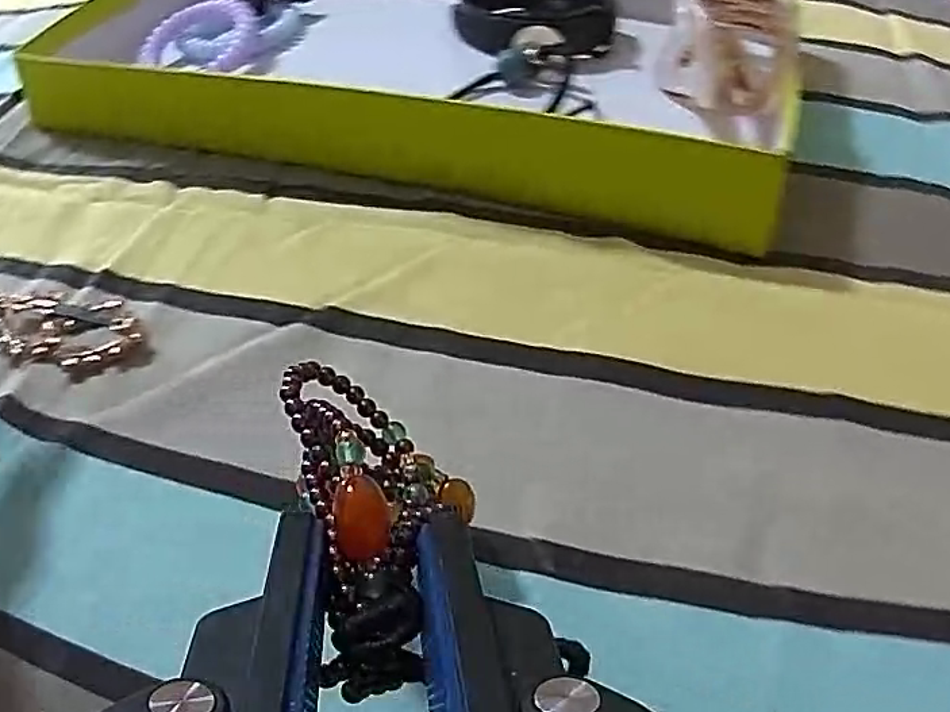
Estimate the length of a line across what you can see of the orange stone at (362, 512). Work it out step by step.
Actual span ≈ 1.3 cm
Edge pixels: (362, 472), (362, 561)
Span in the image = 561 - 472 = 89 px
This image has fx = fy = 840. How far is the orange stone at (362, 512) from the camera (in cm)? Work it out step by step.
Distance = focal length · actual span / span in the image = 840 · 1.3 / 89 = 12.3 cm
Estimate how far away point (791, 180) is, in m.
0.233
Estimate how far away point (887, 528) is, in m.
0.146
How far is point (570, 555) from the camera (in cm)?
15.7
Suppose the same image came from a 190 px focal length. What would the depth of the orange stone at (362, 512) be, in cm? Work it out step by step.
Distance = focal length · actual span / span in the image = 190 · 1.3 / 89 = 2.8 cm
